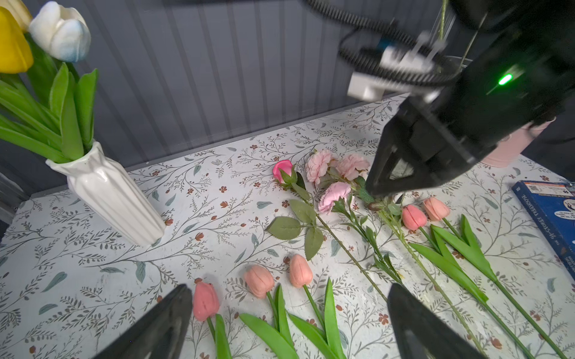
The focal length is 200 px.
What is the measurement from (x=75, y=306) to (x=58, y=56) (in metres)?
0.322

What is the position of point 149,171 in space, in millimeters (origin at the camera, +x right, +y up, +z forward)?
(-326, 17, 475)

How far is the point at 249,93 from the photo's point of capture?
527 millimetres

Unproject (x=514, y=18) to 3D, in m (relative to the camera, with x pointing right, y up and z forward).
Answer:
(0.135, 0.090, 0.120)

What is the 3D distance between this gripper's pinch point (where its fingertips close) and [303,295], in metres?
0.241

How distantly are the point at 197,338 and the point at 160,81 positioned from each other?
45.3cm

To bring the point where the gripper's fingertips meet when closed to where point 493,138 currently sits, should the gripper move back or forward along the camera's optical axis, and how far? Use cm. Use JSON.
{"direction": "forward", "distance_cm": 4.8}

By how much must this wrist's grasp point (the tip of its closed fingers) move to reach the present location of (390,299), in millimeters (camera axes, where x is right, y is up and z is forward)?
(47, -2, -2)

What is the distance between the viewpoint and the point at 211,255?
0.346m

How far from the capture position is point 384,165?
19.0 centimetres

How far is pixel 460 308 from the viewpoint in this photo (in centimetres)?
29.3

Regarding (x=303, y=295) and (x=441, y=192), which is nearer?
(x=303, y=295)

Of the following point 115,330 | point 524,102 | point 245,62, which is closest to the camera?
point 524,102

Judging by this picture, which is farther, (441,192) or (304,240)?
(441,192)

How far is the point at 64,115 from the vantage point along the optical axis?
196 mm

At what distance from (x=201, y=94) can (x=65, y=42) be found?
31.8 cm

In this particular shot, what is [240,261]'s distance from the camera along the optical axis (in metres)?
0.339

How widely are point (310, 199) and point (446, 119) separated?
0.960 feet

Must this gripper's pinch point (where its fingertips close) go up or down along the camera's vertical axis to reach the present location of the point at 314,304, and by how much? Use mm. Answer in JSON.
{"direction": "down", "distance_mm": 116}

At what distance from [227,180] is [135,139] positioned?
0.248 meters

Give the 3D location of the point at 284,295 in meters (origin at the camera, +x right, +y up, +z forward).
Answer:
(-0.004, -0.165, 0.306)

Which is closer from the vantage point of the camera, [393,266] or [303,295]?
[303,295]

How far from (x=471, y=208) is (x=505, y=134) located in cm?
35.2

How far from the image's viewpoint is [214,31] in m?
0.414

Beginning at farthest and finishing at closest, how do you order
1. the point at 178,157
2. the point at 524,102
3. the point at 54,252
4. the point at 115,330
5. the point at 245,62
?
the point at 178,157, the point at 245,62, the point at 54,252, the point at 115,330, the point at 524,102

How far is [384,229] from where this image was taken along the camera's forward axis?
376 mm

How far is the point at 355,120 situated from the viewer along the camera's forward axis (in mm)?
610
